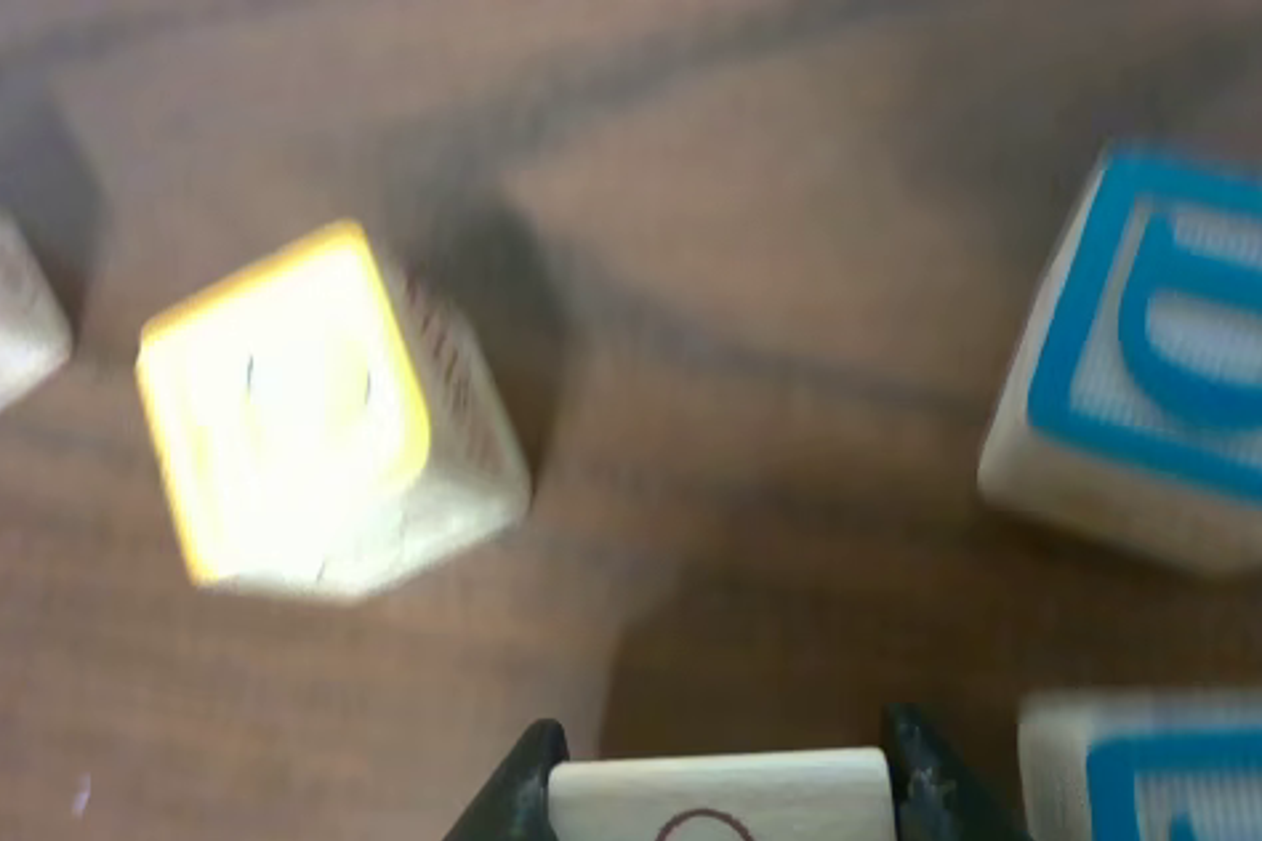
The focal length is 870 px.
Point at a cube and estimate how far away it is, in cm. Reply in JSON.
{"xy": [1196, 424], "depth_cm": 7.5}
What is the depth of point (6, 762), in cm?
12.1
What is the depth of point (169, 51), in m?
0.144
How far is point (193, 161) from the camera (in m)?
0.138
